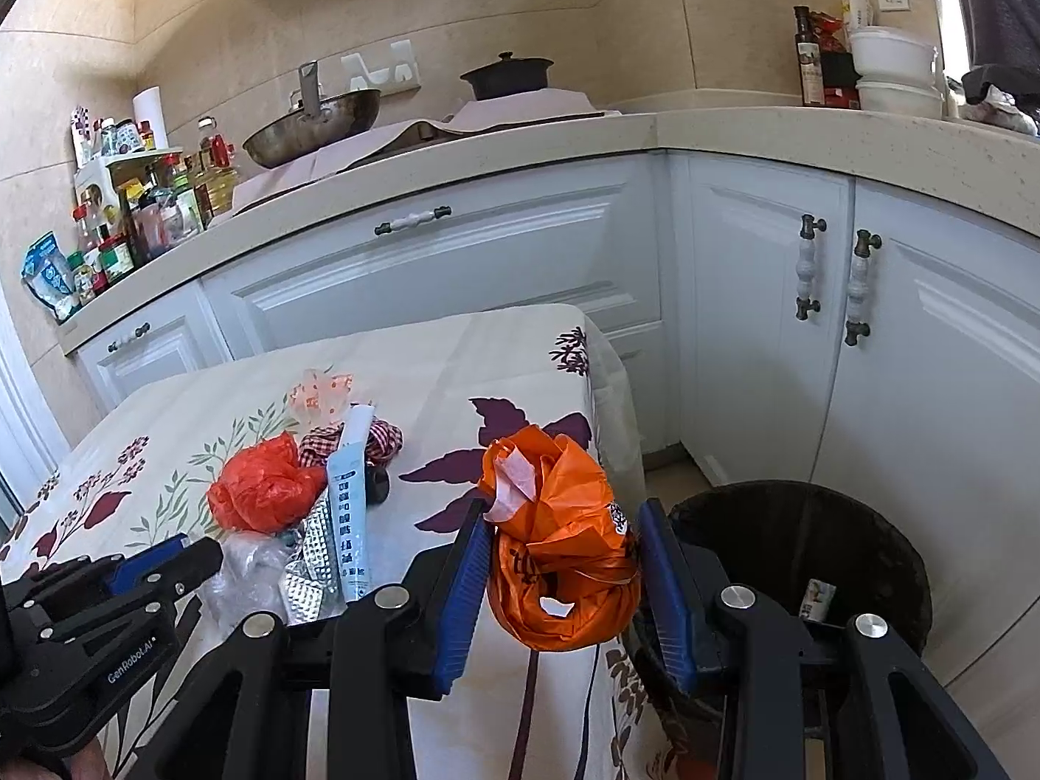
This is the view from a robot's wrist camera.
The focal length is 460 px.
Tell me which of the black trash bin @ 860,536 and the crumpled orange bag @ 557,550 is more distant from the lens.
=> The black trash bin.
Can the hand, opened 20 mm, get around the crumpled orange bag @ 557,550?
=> No.
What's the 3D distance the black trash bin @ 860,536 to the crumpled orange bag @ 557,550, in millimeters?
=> 420 mm.
